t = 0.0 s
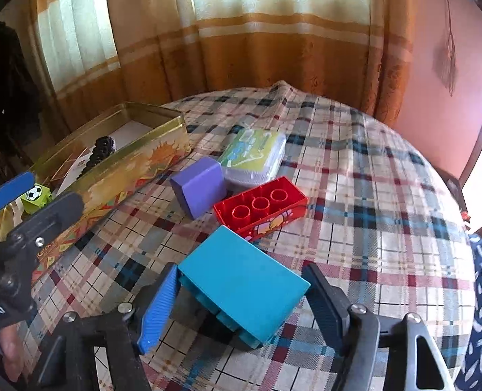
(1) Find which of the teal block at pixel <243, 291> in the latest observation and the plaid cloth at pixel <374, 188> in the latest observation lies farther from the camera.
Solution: That's the plaid cloth.
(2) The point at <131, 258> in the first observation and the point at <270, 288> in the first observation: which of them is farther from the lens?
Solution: The point at <131, 258> in the first observation, it's more distant.
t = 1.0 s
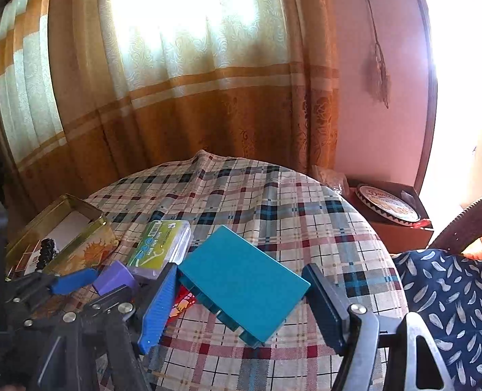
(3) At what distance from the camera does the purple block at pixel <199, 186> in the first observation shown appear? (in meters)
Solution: About 0.157 m.
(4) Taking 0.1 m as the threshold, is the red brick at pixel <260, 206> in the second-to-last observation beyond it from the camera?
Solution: Yes.
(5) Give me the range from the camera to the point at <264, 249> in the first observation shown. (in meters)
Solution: Close to 0.147 m.
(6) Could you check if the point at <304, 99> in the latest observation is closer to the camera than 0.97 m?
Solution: Yes.
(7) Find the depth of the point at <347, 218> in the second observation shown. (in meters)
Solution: Roughly 0.215 m from the viewpoint.
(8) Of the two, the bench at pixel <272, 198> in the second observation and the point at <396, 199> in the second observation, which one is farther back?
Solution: The point at <396, 199> in the second observation, by depth.
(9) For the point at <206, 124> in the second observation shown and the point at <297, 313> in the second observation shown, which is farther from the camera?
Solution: That's the point at <206, 124> in the second observation shown.
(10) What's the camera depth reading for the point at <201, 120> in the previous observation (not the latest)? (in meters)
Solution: Roughly 0.316 m.
